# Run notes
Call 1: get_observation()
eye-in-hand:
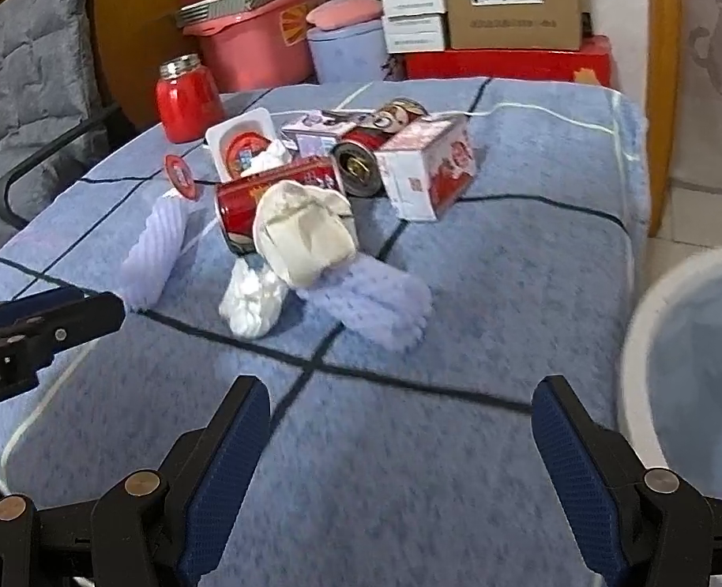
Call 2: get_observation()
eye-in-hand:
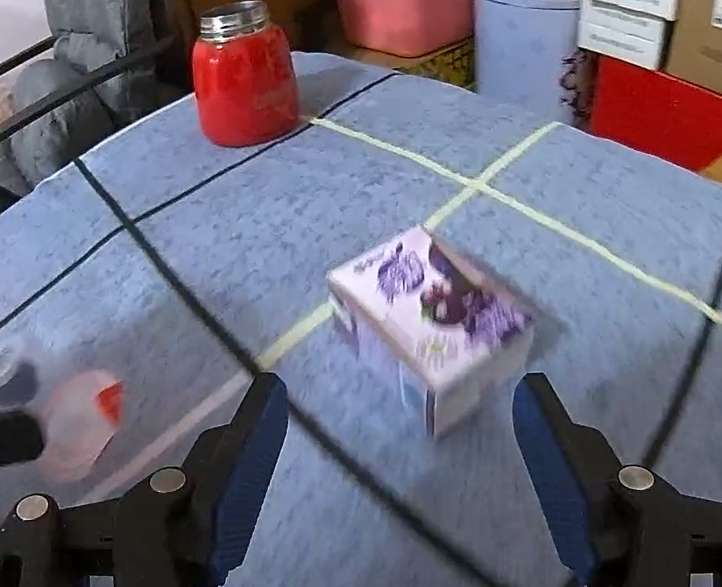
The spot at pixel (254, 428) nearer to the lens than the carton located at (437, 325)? Yep
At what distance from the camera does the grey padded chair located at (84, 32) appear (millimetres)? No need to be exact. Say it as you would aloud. Five hundred fourteen millimetres
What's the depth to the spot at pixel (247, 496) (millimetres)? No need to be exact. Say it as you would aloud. Eighty-four millimetres
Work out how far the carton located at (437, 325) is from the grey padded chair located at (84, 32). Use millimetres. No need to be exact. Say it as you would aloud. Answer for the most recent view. Six hundred forty-two millimetres
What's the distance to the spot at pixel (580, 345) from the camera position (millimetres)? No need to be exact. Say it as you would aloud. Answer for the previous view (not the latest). Two hundred fourteen millimetres
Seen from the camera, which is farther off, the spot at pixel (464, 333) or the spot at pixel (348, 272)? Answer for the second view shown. The spot at pixel (348, 272)
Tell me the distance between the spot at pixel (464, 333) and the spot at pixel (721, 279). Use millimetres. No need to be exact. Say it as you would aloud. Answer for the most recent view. One hundred sixty-one millimetres
